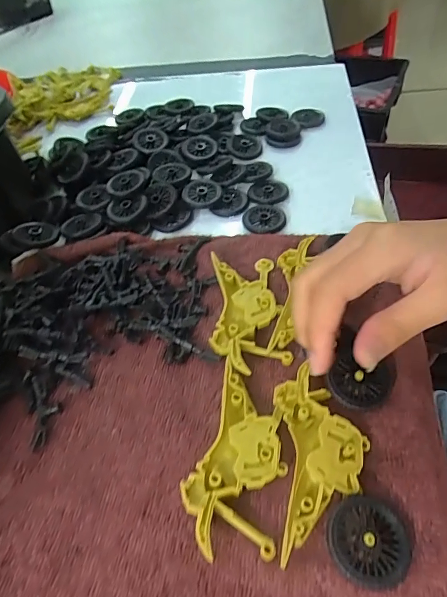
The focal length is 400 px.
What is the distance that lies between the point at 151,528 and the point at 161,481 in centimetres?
2.3

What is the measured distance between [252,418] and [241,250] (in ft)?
0.490

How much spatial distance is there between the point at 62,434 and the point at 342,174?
1.086 ft

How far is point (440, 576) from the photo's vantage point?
0.609 feet

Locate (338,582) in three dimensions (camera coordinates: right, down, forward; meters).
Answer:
(0.054, 0.133, 0.187)

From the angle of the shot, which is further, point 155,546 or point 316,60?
point 316,60

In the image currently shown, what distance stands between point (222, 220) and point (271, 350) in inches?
5.84

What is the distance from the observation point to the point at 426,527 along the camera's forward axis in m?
0.198

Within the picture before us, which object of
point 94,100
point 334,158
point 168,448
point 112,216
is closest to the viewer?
point 168,448

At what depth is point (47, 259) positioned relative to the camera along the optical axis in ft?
1.073

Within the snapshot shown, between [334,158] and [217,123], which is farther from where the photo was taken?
[217,123]

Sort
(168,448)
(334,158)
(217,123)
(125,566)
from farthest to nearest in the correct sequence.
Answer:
1. (217,123)
2. (334,158)
3. (168,448)
4. (125,566)

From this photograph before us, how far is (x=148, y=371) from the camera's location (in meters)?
0.270

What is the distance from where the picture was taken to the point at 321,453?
218 mm

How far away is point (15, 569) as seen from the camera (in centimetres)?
20.4

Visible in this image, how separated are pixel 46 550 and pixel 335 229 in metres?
0.300

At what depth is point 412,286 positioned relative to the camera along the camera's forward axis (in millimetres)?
211

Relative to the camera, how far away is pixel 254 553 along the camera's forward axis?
19.7cm

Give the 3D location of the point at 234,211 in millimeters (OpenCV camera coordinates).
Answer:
(10, -80, 365)

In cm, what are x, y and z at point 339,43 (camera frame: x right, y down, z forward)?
(59.0, -130.2, 203.7)

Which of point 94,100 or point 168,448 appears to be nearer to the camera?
point 168,448

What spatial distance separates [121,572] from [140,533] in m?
0.019

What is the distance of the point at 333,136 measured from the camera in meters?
0.435
